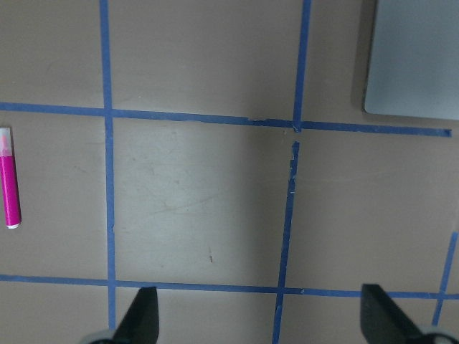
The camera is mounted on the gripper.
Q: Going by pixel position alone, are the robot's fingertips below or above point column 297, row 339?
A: In the photo, the robot's fingertips are above point column 297, row 339.
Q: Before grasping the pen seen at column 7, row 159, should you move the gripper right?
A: no
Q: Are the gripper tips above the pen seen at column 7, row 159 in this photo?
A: No.
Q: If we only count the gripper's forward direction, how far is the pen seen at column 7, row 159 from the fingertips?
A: About 26.8 centimetres along the axis.
